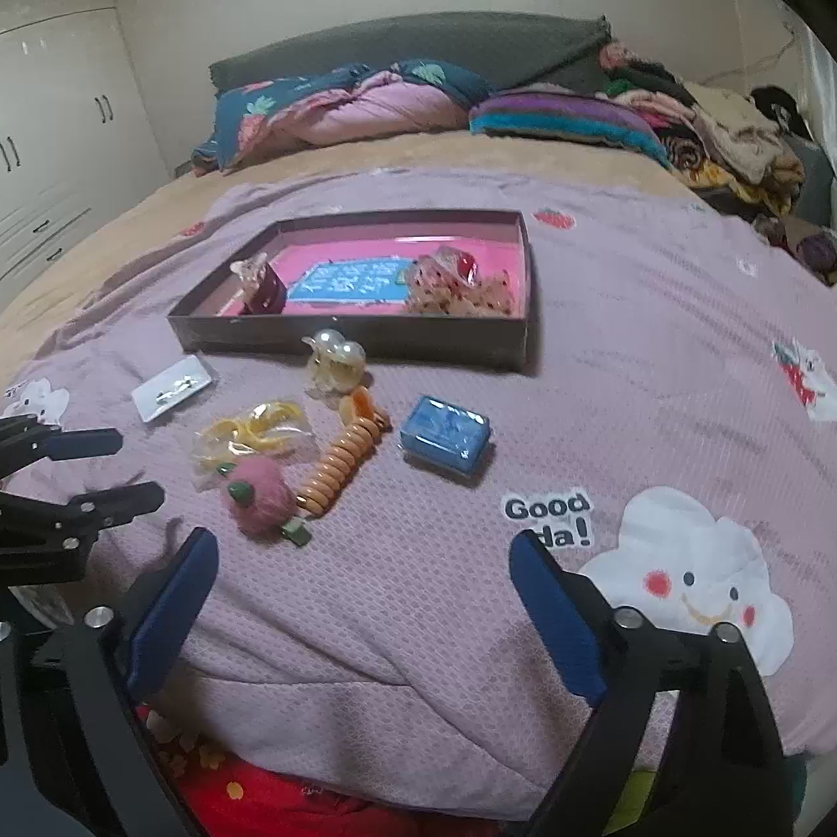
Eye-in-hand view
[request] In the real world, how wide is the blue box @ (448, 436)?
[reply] 0.04 meters
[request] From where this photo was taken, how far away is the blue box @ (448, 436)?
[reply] I'd say 0.20 meters.
